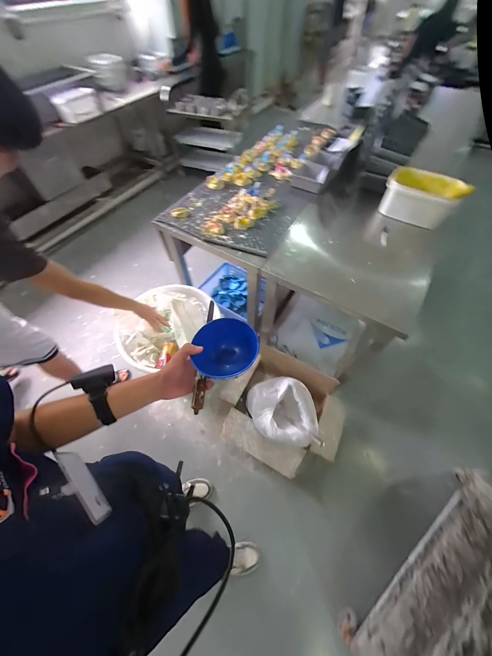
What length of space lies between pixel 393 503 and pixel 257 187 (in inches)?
76.34

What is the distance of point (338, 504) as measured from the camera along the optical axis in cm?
152.3

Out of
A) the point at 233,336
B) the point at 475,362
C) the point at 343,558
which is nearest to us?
the point at 233,336

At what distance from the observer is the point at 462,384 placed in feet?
5.31

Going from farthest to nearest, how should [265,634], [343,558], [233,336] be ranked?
[343,558], [265,634], [233,336]

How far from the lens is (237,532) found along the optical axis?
60.12 inches

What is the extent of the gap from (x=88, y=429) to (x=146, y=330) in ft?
2.56

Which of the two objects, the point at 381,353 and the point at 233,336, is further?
the point at 381,353

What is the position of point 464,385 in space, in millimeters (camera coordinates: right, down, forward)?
(1491, 391, 1613)

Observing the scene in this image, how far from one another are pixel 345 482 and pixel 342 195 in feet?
6.02

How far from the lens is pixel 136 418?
1472 mm

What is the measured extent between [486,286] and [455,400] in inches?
34.10

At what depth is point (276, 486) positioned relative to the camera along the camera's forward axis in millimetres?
1684

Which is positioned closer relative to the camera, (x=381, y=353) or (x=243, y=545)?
(x=243, y=545)

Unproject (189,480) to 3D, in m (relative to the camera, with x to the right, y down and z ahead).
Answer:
(-0.311, 0.838, 1.297)

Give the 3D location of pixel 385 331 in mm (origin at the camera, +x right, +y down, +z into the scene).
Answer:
(529, 13, 895)

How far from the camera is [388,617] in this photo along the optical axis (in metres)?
0.97

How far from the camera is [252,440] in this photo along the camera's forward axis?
1.23 metres

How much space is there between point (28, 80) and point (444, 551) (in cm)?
374.9

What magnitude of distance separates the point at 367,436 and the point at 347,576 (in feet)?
2.50

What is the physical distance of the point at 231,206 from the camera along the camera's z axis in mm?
1143

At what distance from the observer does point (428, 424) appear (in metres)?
1.56
